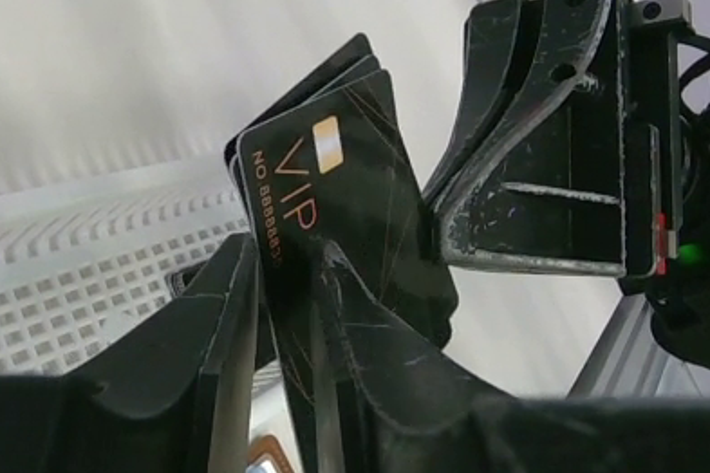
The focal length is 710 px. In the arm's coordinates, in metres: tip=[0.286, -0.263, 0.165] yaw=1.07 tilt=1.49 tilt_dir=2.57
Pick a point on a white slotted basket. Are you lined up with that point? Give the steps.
White slotted basket: at (55, 269)
Going straight down, the gripper lands at: (279, 258)
Gap right in the picture ≈ 0.013 m (as if seen from straight overhead; perspective puts the point's pixel left of the landing spot)
Gap up in the picture ≈ 0.053 m
Picture right, in the arm's axes = (cos(yaw), sin(yaw)) = (cos(1.07), sin(1.07)) = (0.480, 0.877)
Picture up, in the arm's axes = (-sin(yaw), cos(yaw)) = (-0.877, 0.480)
Move = gap right × picture right + gap up × picture up = 0.013 × (0.480, 0.877) + 0.053 × (-0.877, 0.480) = (-0.040, 0.037) m
Goal = tip + move = (0.286, -0.263) + (-0.040, 0.037) = (0.246, -0.226) m
Length of the move = √((-0.040)² + 0.037²) = 0.054 m
Lined up (within 0.02 m)? 0.054 ≥ 0.02, so no
